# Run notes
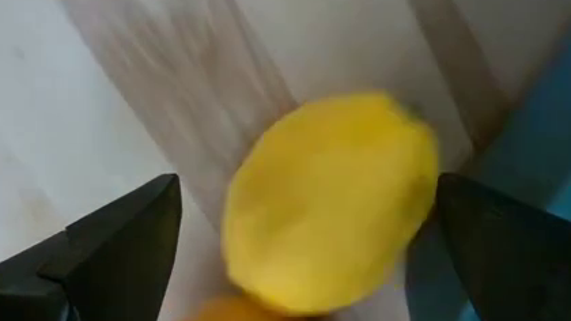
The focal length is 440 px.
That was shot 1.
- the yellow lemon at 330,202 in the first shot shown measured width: 47 mm
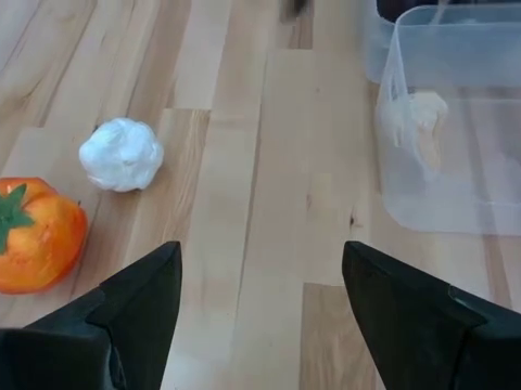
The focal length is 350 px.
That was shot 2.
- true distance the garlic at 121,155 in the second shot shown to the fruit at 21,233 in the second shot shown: 82 mm
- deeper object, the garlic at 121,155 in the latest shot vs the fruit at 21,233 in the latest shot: the garlic
